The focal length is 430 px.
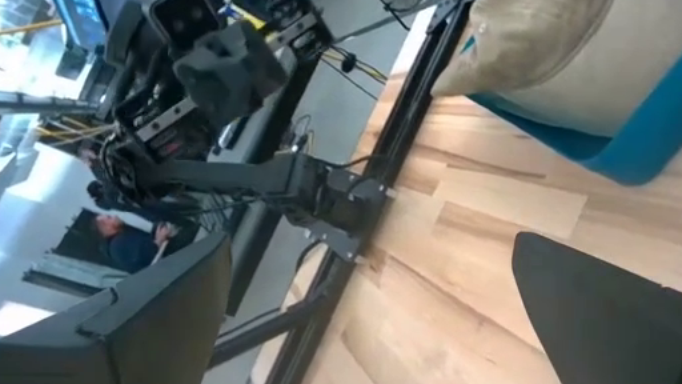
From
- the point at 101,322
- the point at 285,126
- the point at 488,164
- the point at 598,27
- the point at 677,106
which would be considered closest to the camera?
the point at 101,322

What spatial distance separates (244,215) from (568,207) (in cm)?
80.4

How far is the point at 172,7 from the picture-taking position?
33.2 centimetres

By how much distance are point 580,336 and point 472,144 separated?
472mm

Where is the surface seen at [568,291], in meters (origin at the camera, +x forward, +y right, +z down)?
(0.086, 0.045, 0.020)

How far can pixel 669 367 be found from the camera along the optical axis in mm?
65

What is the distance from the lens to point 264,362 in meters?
0.759

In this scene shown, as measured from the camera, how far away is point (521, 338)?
372 mm

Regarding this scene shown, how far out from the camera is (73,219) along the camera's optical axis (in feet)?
15.093

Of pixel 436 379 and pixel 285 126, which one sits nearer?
pixel 436 379

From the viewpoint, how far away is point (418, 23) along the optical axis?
793 millimetres

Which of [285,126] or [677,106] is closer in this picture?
[677,106]

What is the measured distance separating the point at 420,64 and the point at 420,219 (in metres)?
0.278

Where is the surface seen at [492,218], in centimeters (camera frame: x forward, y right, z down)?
(45.5, 15.9, 2.7)

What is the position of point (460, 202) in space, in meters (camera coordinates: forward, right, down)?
(0.508, 0.140, 0.011)

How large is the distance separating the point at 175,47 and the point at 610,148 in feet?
1.101

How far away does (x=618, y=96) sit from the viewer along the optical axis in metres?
0.338

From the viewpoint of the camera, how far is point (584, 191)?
14.77 inches

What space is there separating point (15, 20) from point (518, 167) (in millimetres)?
4829

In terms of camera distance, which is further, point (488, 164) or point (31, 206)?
point (31, 206)

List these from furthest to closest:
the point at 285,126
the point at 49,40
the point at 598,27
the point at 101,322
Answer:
the point at 49,40 → the point at 285,126 → the point at 598,27 → the point at 101,322

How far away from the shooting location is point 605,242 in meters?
0.342

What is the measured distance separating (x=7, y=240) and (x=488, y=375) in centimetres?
534.8
